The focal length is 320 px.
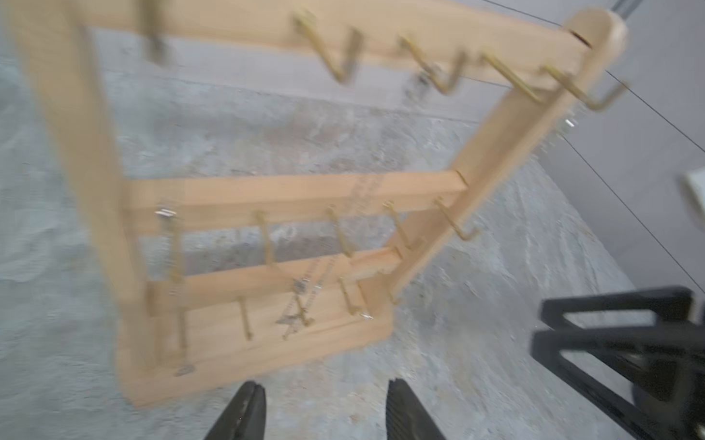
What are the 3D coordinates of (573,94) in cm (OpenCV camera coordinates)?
(10.8, -5.8, 16.8)

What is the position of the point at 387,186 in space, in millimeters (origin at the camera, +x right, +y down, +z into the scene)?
(19, -19, 191)

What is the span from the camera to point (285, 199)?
157 millimetres

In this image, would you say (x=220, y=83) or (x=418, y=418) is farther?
(x=220, y=83)

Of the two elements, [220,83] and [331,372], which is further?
[220,83]

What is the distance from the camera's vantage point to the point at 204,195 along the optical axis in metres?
0.141

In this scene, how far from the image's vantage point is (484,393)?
34.7 centimetres

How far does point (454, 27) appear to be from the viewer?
12.0cm

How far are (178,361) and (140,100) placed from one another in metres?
0.317

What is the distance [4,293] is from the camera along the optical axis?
0.233 m

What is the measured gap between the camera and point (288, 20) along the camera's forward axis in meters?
0.093

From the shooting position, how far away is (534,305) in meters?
0.448

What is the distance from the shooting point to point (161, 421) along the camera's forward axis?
23.1cm

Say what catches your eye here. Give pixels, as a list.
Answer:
- necklace [299, 304]

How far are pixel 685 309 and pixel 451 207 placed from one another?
0.410 feet

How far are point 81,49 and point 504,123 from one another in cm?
19.8

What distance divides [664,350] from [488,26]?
0.565 feet

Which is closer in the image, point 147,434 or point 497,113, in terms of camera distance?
point 497,113
